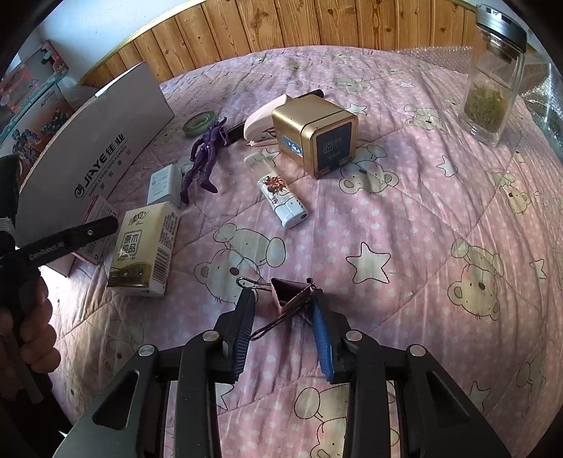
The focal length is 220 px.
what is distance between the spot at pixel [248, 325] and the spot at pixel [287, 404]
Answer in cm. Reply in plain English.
The estimated distance from the spot at pixel [287, 404] to the spot at pixel [248, 325] is 5.5 cm.
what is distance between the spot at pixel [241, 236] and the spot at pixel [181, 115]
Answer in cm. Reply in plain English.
The estimated distance from the spot at pixel [181, 115] to the spot at pixel [241, 236] is 27.6 cm.
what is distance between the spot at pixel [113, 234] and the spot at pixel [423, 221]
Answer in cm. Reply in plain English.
The estimated distance from the spot at pixel [423, 221] to the spot at pixel [113, 234] is 29.2 cm.
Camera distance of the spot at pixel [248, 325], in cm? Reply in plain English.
In camera coordinates, the spot at pixel [248, 325] has a depth of 9.8 cm.
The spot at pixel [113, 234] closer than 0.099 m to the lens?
no
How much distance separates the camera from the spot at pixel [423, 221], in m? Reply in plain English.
The camera sees the spot at pixel [423, 221] at a depth of 0.132 m.
